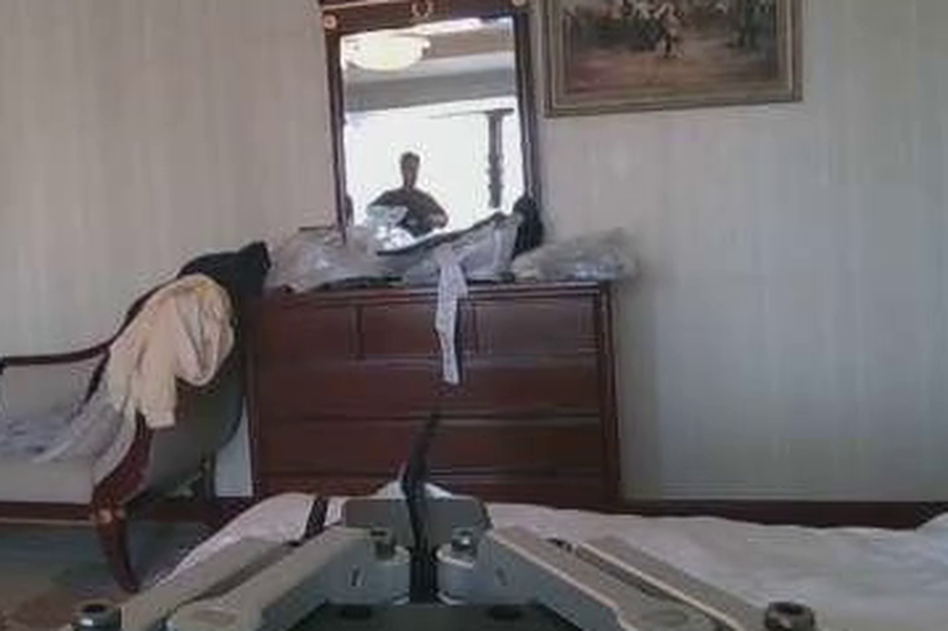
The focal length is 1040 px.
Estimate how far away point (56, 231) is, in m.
4.077
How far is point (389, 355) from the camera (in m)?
3.223
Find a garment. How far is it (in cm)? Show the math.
Location: (175, 341)
Endpoints: (125, 410), (218, 285)
Apparent size = sqrt((218 - 125)**2 + (410 - 285)**2) = 156 px
Real size ~ 47.1 cm
Depth = focal length * real size / apparent size = 1040 * 47.1 / 156 = 314.0 cm
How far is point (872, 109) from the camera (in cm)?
325.2
